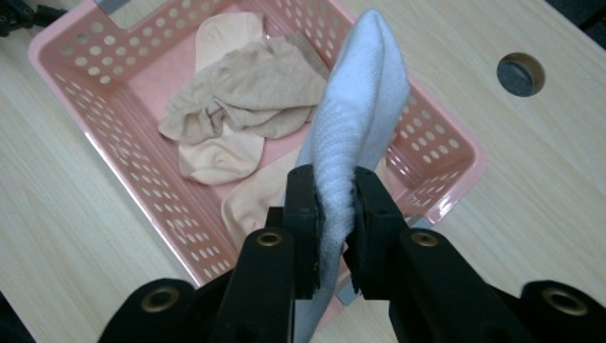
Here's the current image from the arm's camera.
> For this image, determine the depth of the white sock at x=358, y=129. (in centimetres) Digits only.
10.3
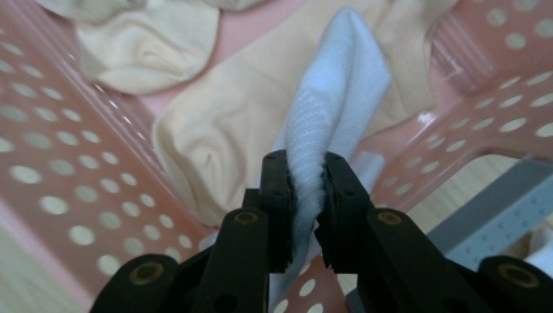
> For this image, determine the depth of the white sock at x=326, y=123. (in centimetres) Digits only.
10.0
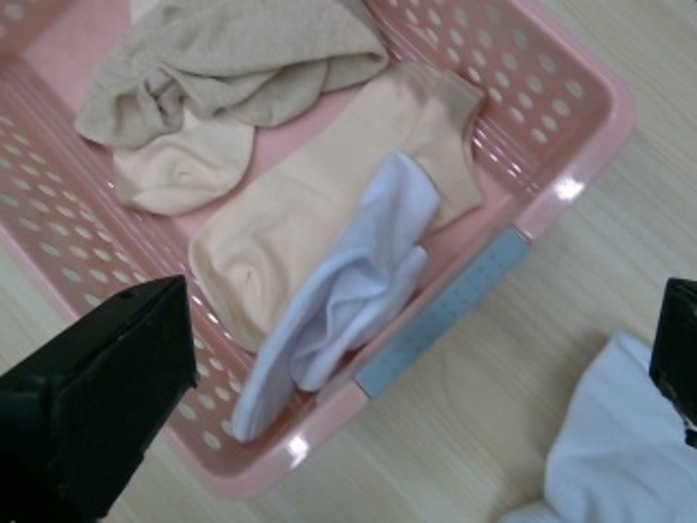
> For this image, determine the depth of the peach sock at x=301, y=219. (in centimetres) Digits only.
25.9
